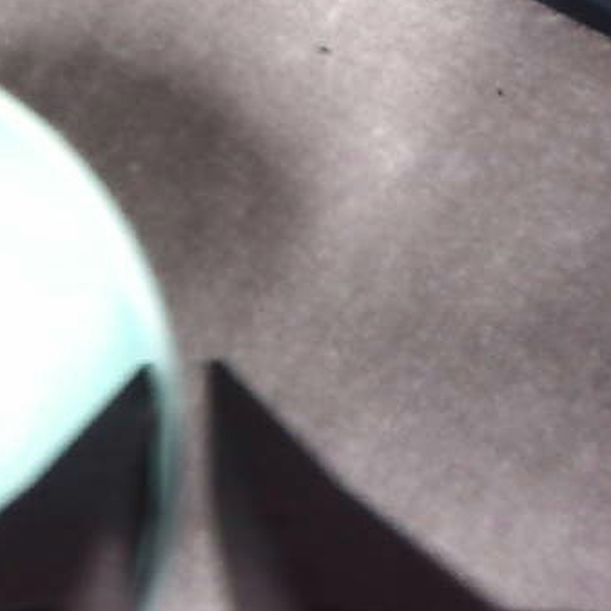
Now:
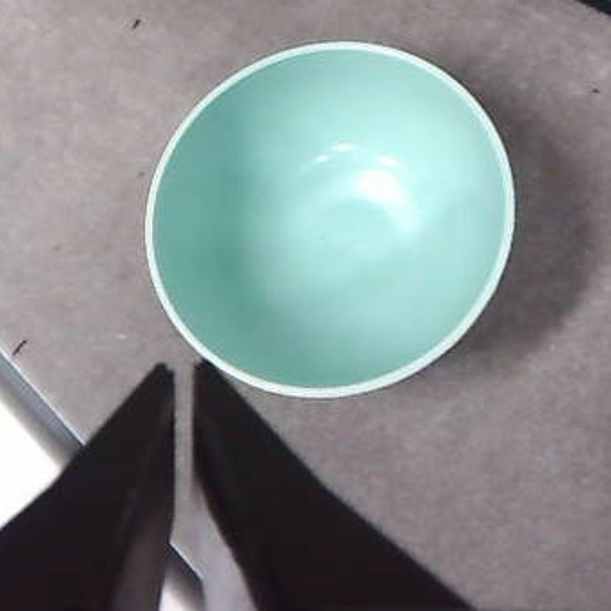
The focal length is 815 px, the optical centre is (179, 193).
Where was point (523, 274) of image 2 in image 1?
hidden
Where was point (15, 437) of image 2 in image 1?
out of view
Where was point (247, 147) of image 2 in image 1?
out of view
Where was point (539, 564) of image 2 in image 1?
out of view
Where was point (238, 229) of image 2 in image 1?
out of view
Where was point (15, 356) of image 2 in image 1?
out of view
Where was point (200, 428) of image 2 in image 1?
on the gripper
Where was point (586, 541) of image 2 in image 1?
out of view
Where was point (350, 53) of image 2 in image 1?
out of view
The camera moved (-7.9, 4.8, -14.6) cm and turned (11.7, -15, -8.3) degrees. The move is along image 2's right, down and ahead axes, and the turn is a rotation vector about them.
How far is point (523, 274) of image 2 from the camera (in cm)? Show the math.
Same point in image 1: hidden, so can't triangulate
Estimated depth ≈ 28.8 cm
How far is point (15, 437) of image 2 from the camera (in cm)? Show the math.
Same point in image 1: out of view, so can't triangulate
Estimated depth ≈ 34.0 cm
